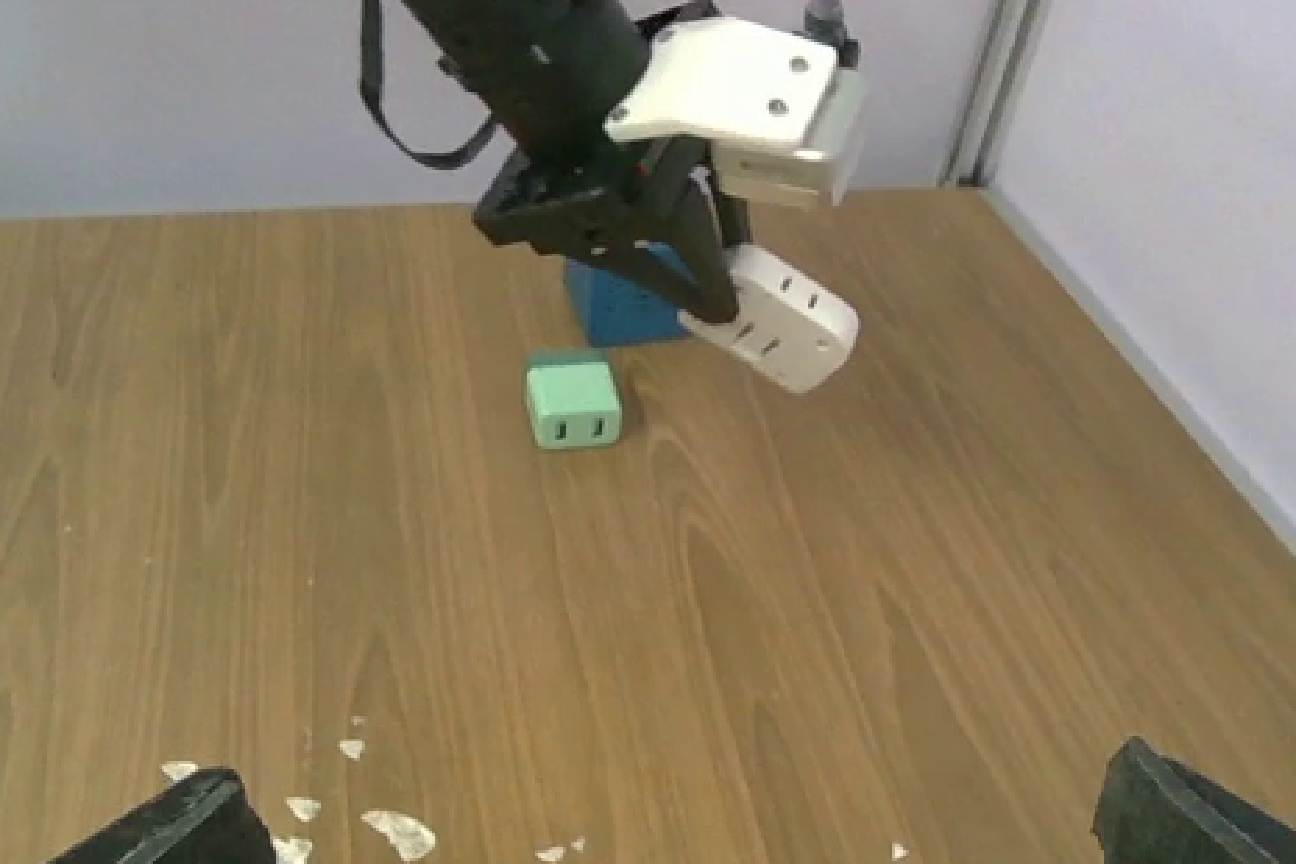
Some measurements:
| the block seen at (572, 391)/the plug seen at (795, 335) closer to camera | The plug. |
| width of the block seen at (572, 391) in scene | 42 millimeters. |
